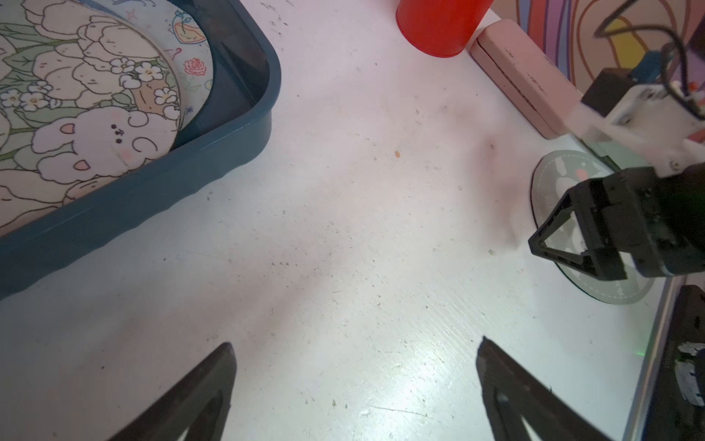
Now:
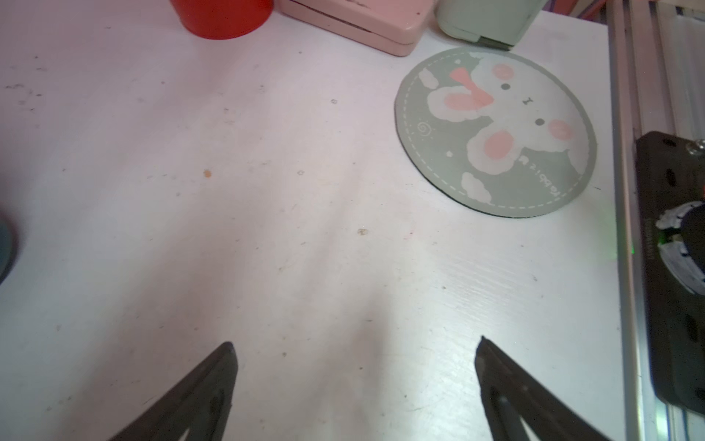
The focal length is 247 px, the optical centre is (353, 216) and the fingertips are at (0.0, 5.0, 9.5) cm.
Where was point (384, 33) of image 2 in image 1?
[546, 117]
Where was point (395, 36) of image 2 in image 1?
[553, 124]
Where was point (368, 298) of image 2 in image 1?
[485, 298]
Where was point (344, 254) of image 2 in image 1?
[477, 261]
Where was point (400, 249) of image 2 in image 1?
[513, 277]
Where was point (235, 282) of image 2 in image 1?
[404, 242]
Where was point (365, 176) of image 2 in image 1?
[502, 214]
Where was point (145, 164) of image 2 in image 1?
[355, 122]
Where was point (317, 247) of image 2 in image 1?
[460, 247]
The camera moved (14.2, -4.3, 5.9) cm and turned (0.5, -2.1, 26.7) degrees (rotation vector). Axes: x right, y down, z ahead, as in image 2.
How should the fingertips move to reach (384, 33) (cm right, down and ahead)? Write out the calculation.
Match in image 1: (546, 117)
Lens distortion: small
Without the rotation = (546, 117) rotated by (-0.5, 2.1, -26.7) degrees = (493, 37)
Disparity in x = 493 - 384 = 109 px
Pixels from centre = 493 - 353 = 140 px
Depth = (focal length * move right - pixels from centre * move ahead) / disparity = (247 * 14.2 - 140 * 5.9) / 109 = (3507.4 - 826) / 109 = 2681.4 / 109 = 24.6 cm
Right of the camera: about 3.1 cm
Down from the camera: about -17.1 cm
Offset = (right, down, depth) - fingertips = (3.1, -17.1, 24.6) - (0.0, 5.0, 9.5) = (3.1, -22.1, 15.1) cm
Would closing now pinch that exact spot? no
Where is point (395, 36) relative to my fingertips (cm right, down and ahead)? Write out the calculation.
Match in image 1: (553, 124)
Lens distortion: small
Without the rotation = (553, 124) rotated by (-0.5, 2.1, -26.7) degrees = (503, 40)
Disparity in x = 503 - 395 = 108 px
Pixels from centre = 503 - 353 = 150 px
Depth = (focal length * move right - pixels from centre * move ahead) / disparity = (247 * 14.2 - 150 * 5.9) / 108 = (3507.4 - 885) / 108 = 2622.4 / 108 = 24.3 cm
Right of the camera: about 4.1 cm
Down from the camera: about -16.6 cm
Offset = (right, down, depth) - fingertips = (4.1, -16.6, 24.3) - (0.0, 5.0, 9.5) = (4.1, -21.6, 14.8) cm
Would closing now pinch that exact spot? no
